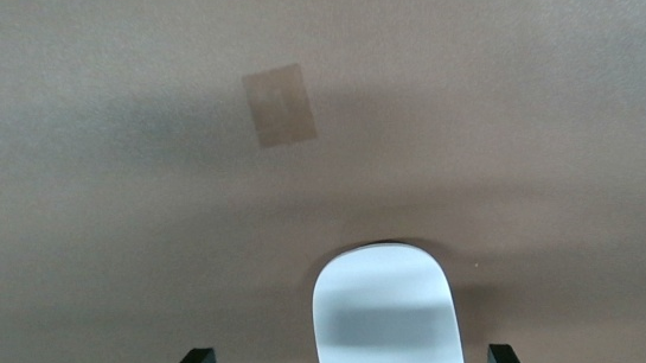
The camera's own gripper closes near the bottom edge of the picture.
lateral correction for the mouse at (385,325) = right
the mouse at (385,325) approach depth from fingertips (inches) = 0.8
